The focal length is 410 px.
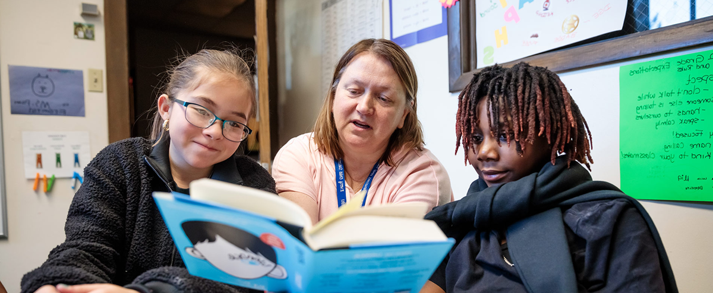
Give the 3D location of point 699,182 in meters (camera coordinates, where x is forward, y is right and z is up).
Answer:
(1.02, 0.85, -0.09)

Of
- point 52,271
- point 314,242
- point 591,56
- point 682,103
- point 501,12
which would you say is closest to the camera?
point 314,242

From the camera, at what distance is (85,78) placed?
2199 millimetres

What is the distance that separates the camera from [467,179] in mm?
1695

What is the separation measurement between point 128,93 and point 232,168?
1.58 m

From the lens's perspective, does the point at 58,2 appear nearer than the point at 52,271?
No

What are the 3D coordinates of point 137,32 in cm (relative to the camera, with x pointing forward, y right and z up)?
(252, -134, 70)

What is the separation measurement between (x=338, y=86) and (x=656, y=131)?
2.87 feet

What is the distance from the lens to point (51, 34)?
2135 mm

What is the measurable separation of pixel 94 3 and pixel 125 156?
68.4 inches

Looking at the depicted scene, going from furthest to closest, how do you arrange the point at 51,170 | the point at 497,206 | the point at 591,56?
the point at 51,170
the point at 591,56
the point at 497,206

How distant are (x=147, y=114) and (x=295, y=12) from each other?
122 cm

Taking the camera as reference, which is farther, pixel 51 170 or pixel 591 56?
pixel 51 170

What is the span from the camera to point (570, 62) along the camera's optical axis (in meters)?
1.30

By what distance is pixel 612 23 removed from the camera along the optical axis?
1211 millimetres

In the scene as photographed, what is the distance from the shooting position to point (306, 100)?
2832 millimetres

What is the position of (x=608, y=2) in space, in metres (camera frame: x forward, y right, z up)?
(1.22, 0.75, 0.43)

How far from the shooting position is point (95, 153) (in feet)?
7.30

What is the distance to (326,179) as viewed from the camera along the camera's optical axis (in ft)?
4.06

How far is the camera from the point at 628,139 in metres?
1.15

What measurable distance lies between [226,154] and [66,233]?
0.35 metres

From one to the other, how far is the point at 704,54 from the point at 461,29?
0.84m

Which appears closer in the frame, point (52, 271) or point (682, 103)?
point (52, 271)
